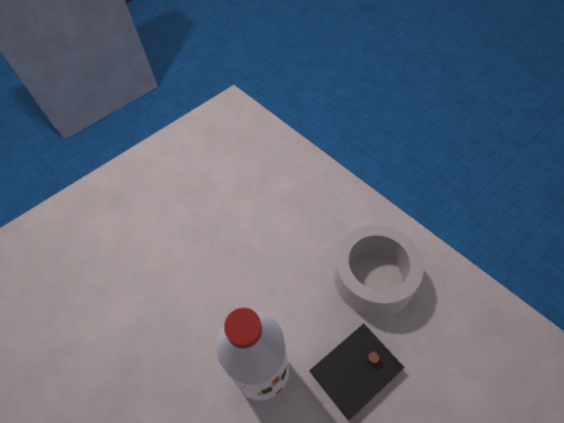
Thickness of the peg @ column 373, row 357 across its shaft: 1.2 cm
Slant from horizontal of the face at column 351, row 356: 0 deg
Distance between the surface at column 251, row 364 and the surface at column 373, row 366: 18.7 cm
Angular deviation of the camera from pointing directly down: 33 deg
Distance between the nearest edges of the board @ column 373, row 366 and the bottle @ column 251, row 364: 2.5 cm
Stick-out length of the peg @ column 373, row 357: 1.2 cm
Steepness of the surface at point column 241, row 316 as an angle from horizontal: 0 deg
